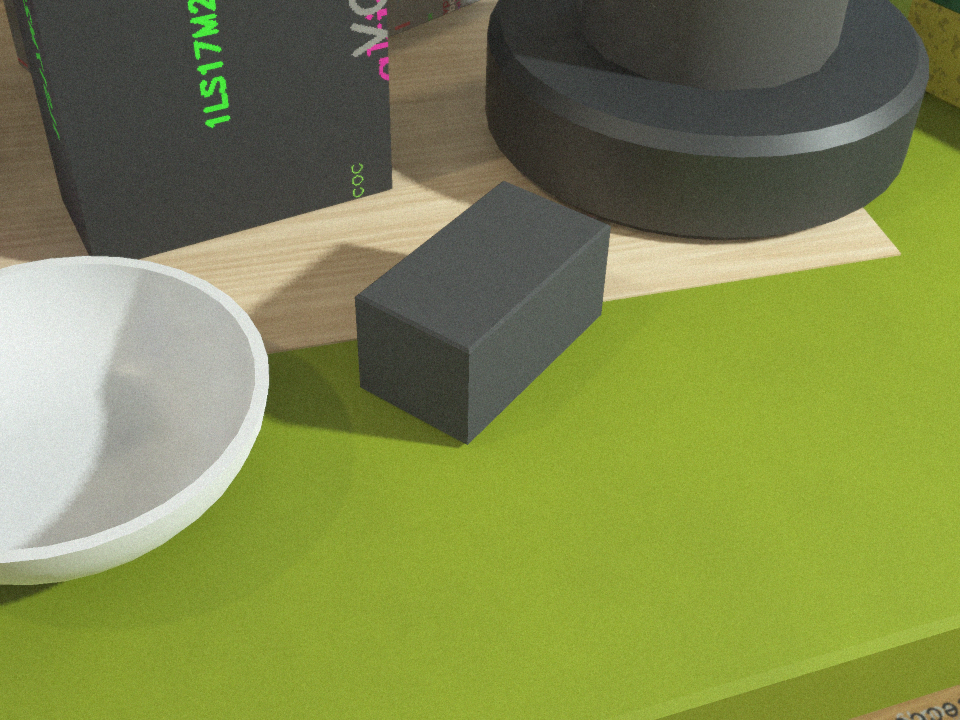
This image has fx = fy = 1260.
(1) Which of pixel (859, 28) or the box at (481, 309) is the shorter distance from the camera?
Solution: The box at (481, 309) is the nearer one.
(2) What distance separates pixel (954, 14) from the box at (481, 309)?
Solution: Estimated: 22 cm.
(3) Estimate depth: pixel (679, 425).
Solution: Roughly 31 cm from the viewpoint.
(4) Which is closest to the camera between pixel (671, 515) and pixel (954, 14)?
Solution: Pixel (671, 515).
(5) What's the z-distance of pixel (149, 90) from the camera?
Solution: Its depth is about 32 cm.
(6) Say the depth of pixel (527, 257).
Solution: That's 31 cm.
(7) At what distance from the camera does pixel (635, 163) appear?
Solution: Pixel (635, 163) sits about 35 cm away.
